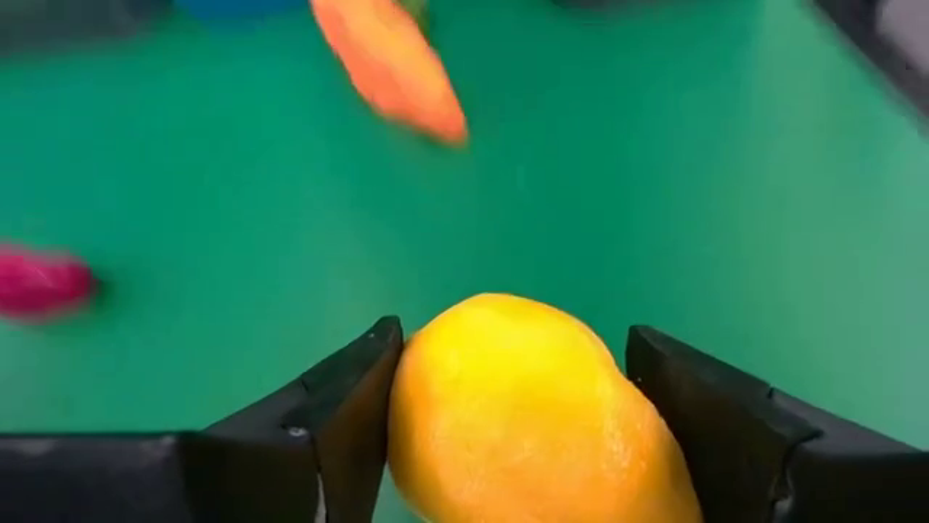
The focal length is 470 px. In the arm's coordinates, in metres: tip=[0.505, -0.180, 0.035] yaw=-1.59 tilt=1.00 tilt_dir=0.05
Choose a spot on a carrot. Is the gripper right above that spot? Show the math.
Carrot: pixel (389, 66)
Going straight down, the gripper lands at: (512, 348)
Error right in the image: about -0.045 m
Error up in the image: about 0.137 m
Image right, in the arm's axes = (cos(yaw), sin(yaw)) = (cos(-1.59), sin(-1.59)) = (-0.019, -1.000)
Image up, in the arm's axes = (-sin(yaw), cos(yaw)) = (1.000, -0.019)
Move = error right * image right + error up * image up = -0.045 * (-0.019, -1.000) + 0.137 * (1.000, -0.019) = (0.138, 0.042) m
Goal = tip + move = (0.505, -0.180) + (0.138, 0.042) = (0.643, -0.138) m
Distance to move = sqrt(0.138^2 + 0.042^2) = 0.144 m
Lined up (within 0.02 m)? 0.144 >= 0.02, so no
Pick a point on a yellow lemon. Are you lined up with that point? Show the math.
Yellow lemon: pixel (530, 414)
Going straight down, the gripper lands at: (512, 348)
Error right in the image: about 0.002 m
Error up in the image: about -0.023 m
Image right, in the arm's axes = (cos(yaw), sin(yaw)) = (cos(-1.59), sin(-1.59)) = (-0.019, -1.000)
Image up, in the arm's axes = (-sin(yaw), cos(yaw)) = (1.000, -0.019)
Move = error right * image right + error up * image up = 0.002 * (-0.019, -1.000) + (-0.023) * (1.000, -0.019) = (-0.023, -0.002) m
Goal = tip + move = (0.505, -0.180) + (-0.023, -0.002) = (0.482, -0.182) m
Distance to move = sqrt((-0.023)^2 + (-0.002)^2) = 0.023 m
Lined up (within 0.02 m)? 0.023 >= 0.02, so no
